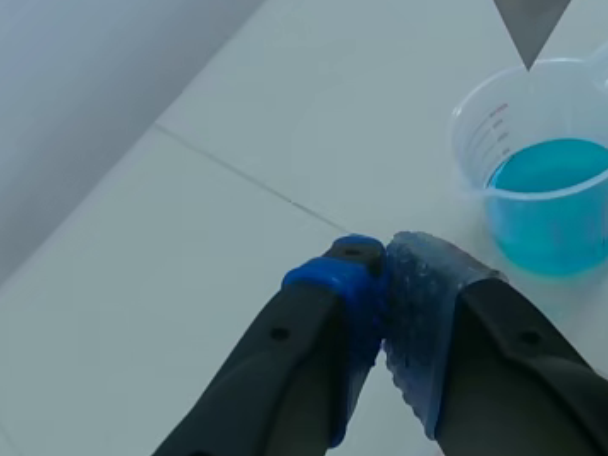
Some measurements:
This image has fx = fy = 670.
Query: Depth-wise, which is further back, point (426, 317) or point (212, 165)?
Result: When point (426, 317) and point (212, 165) are compared by camera distance, the farther is point (212, 165).
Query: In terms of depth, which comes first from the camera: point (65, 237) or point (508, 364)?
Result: Depth-wise, of point (65, 237) and point (508, 364), the nearer is point (508, 364).
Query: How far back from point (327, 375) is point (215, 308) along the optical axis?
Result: The distance from the camera to point (215, 308) minus the distance to point (327, 375) comes out to 35.0 cm.
